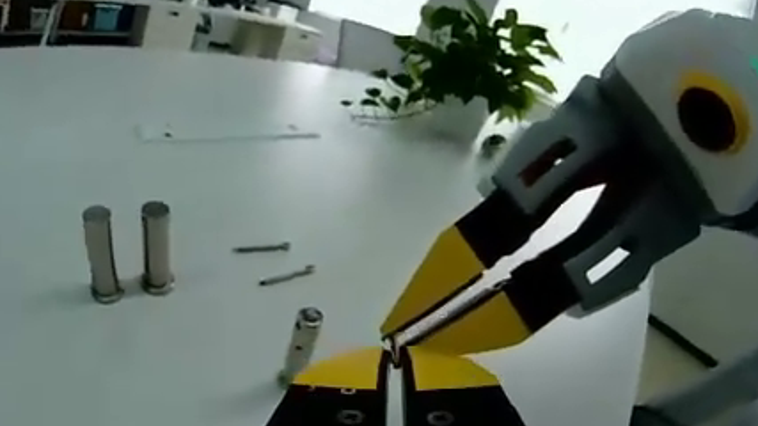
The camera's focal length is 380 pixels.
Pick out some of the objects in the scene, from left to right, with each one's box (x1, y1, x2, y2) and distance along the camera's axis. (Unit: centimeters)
- silver metal cylinder: [82, 206, 124, 304], 19.1 cm
- silver metal cylinder: [140, 201, 174, 295], 21.8 cm
- silver metal cylinder: [279, 307, 323, 385], 17.6 cm

